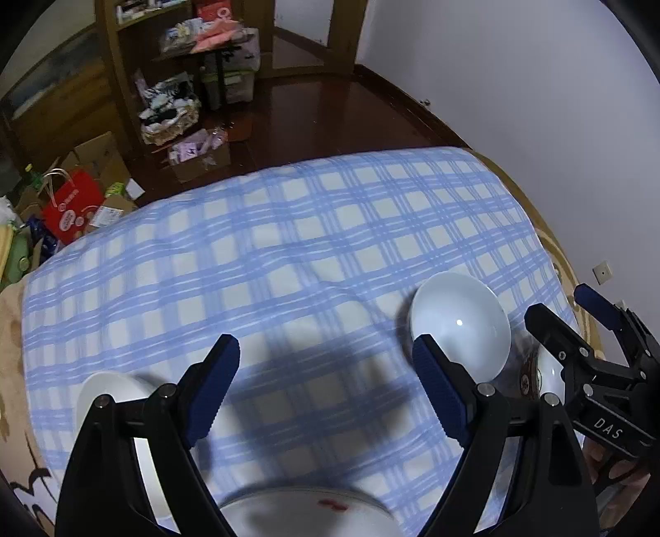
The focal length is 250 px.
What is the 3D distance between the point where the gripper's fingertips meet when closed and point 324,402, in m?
0.108

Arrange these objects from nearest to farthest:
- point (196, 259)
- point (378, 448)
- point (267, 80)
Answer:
point (378, 448)
point (196, 259)
point (267, 80)

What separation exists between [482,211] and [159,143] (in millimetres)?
1131

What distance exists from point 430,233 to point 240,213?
0.229 m

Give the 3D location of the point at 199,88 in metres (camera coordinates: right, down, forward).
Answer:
(-0.654, -0.932, 0.944)

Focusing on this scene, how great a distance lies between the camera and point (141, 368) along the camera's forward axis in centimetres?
19.2

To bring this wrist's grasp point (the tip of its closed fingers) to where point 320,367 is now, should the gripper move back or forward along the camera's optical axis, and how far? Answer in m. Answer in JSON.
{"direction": "forward", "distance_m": 0.084}

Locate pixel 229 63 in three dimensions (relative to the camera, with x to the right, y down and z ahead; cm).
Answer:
(-47.2, -99.9, 87.1)

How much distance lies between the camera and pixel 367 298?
0.836 feet

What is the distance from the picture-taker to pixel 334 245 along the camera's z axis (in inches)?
10.96

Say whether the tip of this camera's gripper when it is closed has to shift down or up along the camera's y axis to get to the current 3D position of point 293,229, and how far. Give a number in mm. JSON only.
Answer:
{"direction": "up", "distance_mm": 79}

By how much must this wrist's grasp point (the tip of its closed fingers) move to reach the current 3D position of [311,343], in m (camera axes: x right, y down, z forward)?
(-0.013, 0.033, 0.094)

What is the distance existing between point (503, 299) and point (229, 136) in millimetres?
1143

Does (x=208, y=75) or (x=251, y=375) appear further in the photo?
(x=208, y=75)

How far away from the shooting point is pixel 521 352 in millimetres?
237

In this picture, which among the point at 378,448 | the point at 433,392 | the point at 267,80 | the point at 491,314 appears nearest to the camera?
the point at 433,392

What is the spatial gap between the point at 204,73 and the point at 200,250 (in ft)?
4.181

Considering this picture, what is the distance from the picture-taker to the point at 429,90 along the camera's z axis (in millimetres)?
1148

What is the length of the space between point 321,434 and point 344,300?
0.424 ft

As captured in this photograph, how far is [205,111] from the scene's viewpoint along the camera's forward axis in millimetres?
1040

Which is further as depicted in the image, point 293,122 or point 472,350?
point 293,122

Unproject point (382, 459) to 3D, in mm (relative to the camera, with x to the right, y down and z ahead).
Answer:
(51, 174, 181)

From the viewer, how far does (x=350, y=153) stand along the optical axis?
1096 mm

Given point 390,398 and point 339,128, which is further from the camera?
point 339,128

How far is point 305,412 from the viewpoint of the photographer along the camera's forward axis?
196 millimetres

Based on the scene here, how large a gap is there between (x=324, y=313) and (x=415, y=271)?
0.115 meters

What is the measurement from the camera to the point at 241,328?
0.737 feet
